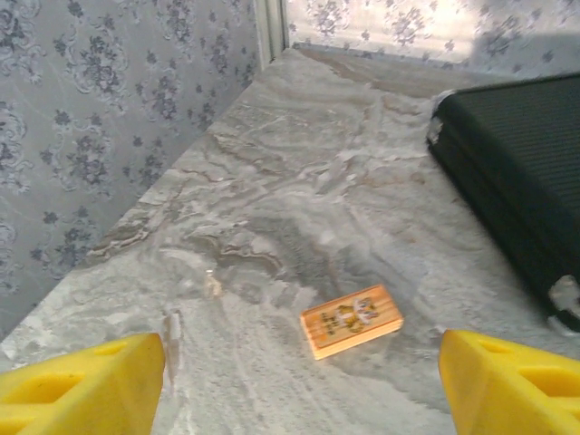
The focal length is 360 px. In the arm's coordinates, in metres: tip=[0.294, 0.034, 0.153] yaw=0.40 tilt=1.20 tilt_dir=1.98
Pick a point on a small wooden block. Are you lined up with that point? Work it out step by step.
Small wooden block: at (352, 321)
Where the gripper would land if lowered vertically: below the picture
Offset right in the picture ≈ 0.031 m
Offset up in the picture ≈ 0.070 m
Picture right, in the arm's axes = (cos(yaw), sin(yaw)) = (cos(0.40), sin(0.40)) = (0.921, 0.389)
Picture up, in the arm's axes = (-sin(yaw), cos(yaw)) = (-0.389, 0.921)
Move = offset right · picture right + offset up · picture up = 0.031 · (0.921, 0.389) + 0.070 · (-0.389, 0.921) = (0.001, 0.077) m
Target = tip + move = (0.294, 0.034) + (0.001, 0.077) = (0.295, 0.111) m
Length of the move = √(0.001² + 0.077²) = 0.077 m
Lined up (within 0.02 m)? 0.077 ≥ 0.02, so no
